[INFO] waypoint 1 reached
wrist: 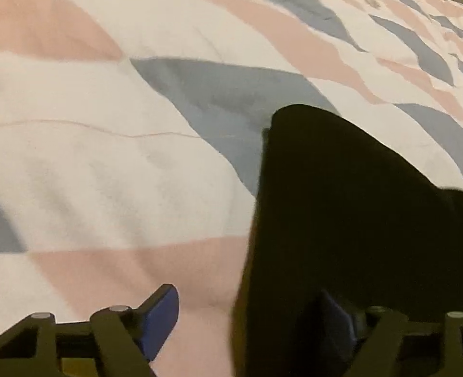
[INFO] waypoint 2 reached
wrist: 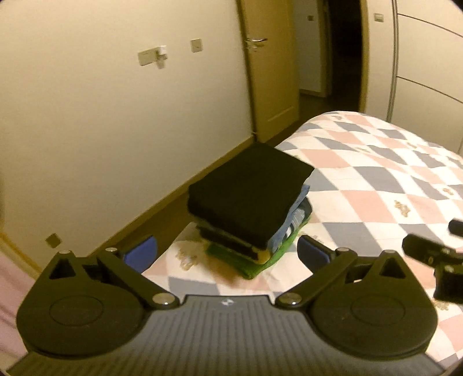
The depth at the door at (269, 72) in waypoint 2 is 184 centimeters.
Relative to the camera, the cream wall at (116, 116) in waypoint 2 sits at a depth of 112 centimeters.
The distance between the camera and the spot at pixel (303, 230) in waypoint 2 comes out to 62 centimeters.
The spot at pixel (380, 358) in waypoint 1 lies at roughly 7 centimeters from the camera.
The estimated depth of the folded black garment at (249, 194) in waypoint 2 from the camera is 48 centimeters.
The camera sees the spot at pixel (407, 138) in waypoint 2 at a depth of 88 centimeters.
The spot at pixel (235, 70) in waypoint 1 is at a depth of 24 centimeters.
